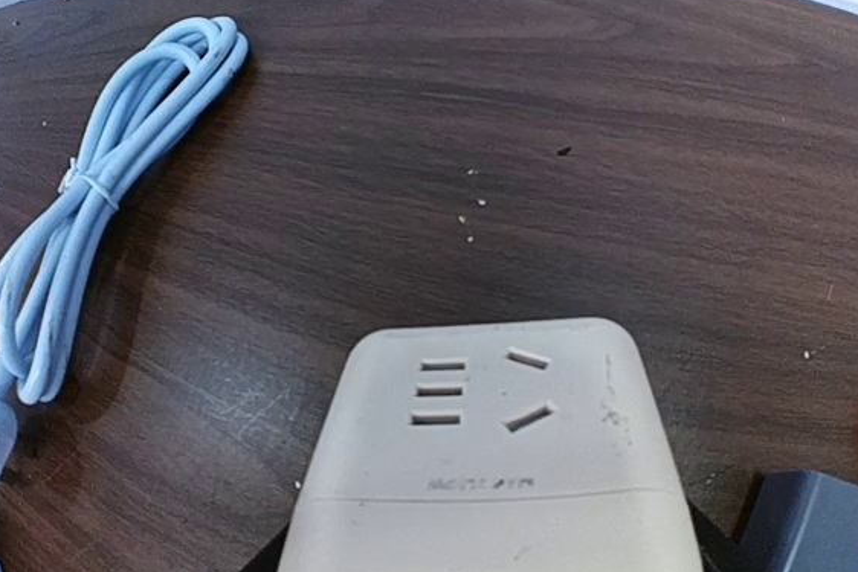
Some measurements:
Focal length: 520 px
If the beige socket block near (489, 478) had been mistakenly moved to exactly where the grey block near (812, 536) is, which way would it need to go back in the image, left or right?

left

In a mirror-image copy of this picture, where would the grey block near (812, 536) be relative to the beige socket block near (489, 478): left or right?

left

